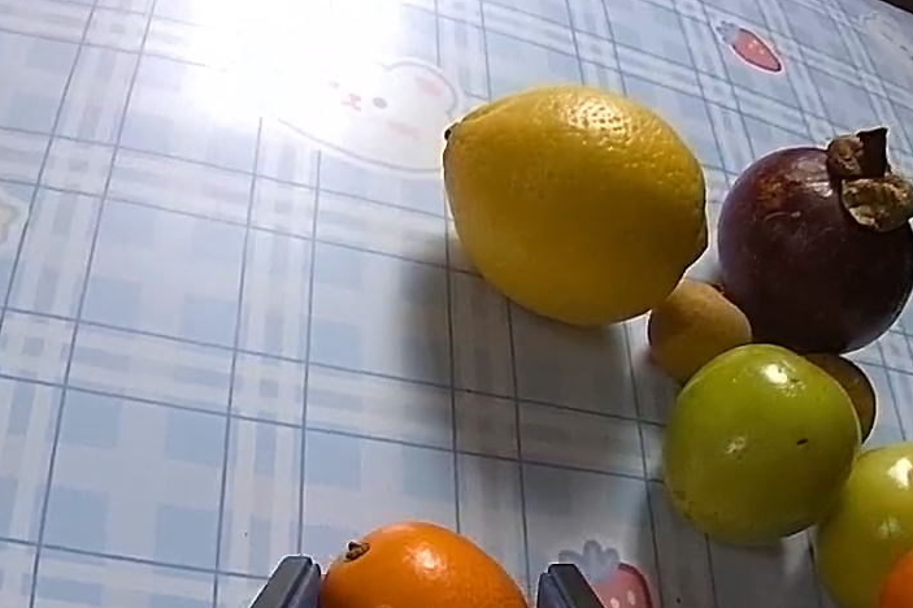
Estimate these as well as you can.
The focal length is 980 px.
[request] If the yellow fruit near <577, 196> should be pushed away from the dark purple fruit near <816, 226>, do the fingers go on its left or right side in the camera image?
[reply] right
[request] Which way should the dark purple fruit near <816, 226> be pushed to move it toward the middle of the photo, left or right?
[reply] left
